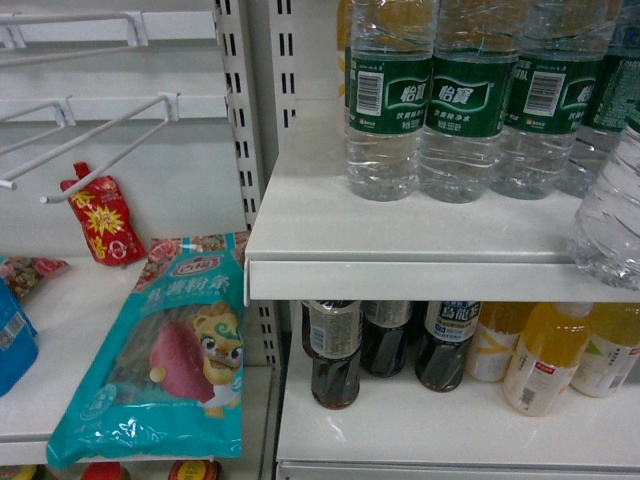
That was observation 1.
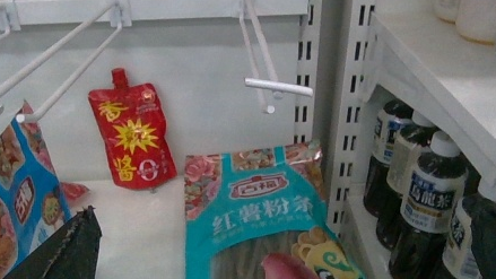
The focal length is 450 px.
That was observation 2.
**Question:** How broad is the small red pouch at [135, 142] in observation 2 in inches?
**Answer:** 3.5 in

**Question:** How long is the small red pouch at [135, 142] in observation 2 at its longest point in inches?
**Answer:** 7.0 in

